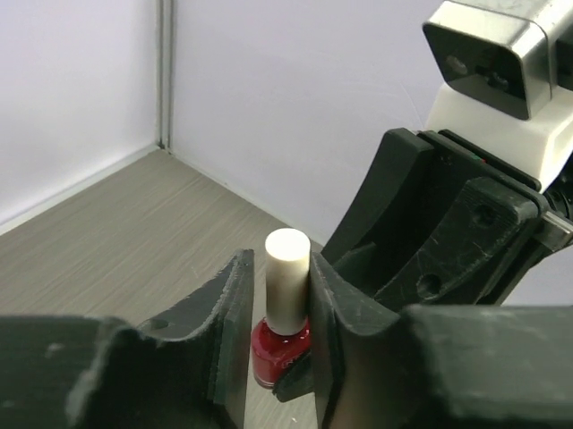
In the displayed image, does the white cap at 287,245 lie down or up relative to the nail polish bottle?
up
Is the white cap at 287,245 wider than 1 inch in width? Return a boolean.
false
